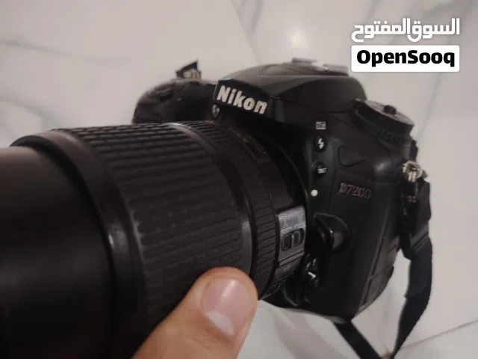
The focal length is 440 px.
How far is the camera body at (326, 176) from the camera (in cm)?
21.7
